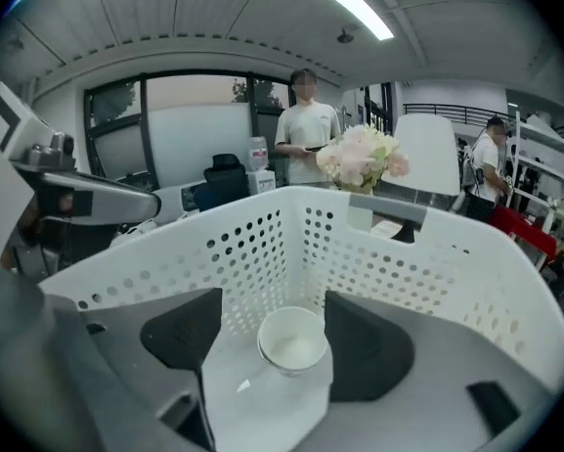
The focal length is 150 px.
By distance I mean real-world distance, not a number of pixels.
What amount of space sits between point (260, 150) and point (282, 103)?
1.470 meters

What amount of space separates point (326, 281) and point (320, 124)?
122.9 cm

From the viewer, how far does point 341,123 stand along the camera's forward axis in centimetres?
228.1

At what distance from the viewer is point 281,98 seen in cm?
226.4

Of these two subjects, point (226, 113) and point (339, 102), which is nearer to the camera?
point (226, 113)

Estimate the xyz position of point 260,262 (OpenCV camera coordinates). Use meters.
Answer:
(-0.027, 0.047, 0.186)

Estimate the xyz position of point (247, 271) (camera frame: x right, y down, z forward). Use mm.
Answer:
(-41, 55, 172)

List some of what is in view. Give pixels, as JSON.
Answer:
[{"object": "basket wall", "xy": [433, 256]}, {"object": "cup", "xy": [293, 341]}]

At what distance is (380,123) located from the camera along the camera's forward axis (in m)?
4.210

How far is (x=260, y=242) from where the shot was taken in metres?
0.179

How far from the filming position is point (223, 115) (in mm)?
1888

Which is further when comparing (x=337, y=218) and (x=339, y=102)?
(x=339, y=102)

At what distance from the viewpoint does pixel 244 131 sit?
2167 millimetres

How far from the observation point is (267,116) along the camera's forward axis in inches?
88.73

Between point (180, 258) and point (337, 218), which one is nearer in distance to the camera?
point (180, 258)

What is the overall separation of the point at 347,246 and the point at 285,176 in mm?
2981

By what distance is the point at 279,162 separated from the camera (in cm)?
278.3

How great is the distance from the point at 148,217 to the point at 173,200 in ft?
6.208
